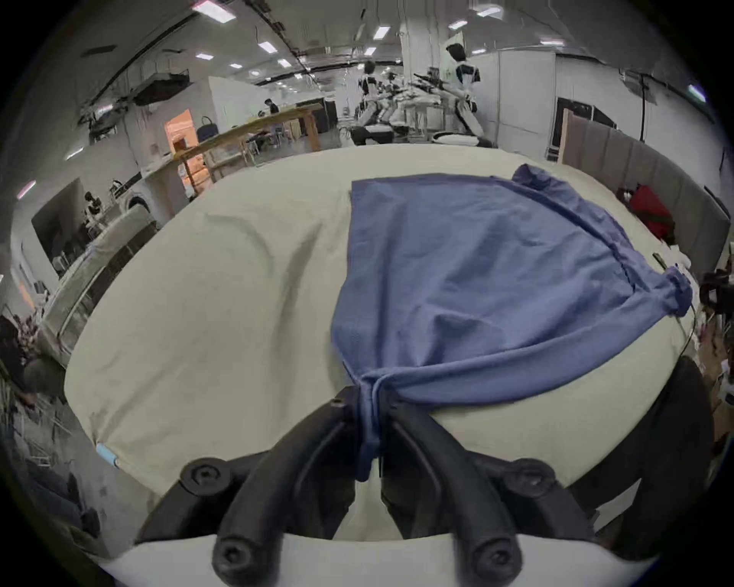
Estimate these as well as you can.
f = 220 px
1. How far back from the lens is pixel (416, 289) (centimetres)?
18.3
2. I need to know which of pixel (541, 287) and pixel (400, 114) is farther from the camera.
pixel (400, 114)
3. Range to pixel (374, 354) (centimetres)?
14.3
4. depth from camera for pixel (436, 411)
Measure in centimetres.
12.1
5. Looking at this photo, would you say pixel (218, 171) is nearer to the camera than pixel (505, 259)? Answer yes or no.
no
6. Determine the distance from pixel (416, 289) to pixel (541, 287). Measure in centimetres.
13.3
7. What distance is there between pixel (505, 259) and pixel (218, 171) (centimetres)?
338.0
